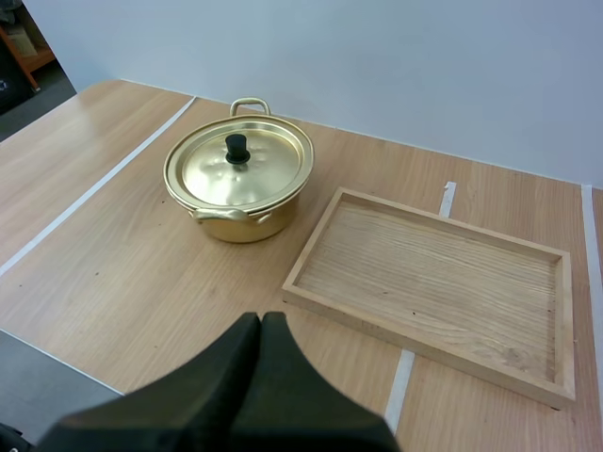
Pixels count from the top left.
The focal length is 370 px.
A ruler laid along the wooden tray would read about 10.2 inches.
